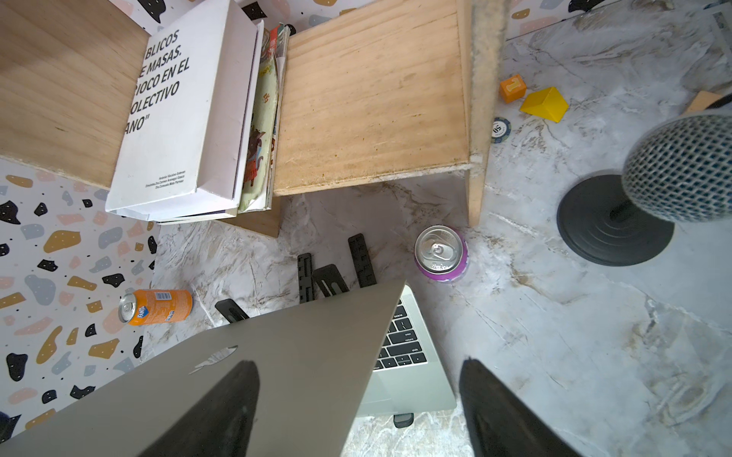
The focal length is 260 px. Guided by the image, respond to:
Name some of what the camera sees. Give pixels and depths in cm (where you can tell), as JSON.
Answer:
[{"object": "black stand", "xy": [328, 277], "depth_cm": 28.9}, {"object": "lid", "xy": [305, 366]}, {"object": "orange can", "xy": [157, 307], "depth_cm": 51.6}]

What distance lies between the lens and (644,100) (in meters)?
0.352

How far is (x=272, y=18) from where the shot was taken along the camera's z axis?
0.421 m

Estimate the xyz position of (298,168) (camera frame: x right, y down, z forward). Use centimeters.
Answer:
(-6.7, -5.8, 27.5)

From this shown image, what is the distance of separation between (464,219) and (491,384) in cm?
35.5

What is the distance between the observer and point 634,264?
31.9 cm

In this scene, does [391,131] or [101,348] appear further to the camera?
[101,348]

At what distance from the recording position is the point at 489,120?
159mm

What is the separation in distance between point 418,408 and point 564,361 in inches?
7.82

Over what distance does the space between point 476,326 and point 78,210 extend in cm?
87.8

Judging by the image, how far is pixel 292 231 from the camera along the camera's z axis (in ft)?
1.731

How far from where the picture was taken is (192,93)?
9.88 inches

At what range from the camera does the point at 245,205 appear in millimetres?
279

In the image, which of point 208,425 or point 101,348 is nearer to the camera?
point 208,425

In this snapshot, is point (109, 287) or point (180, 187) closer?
point (180, 187)

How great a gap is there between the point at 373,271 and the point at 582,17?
503 millimetres

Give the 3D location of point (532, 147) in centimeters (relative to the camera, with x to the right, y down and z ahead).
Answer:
(26.2, -11.4, 39.3)

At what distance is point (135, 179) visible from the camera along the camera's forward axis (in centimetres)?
26.5
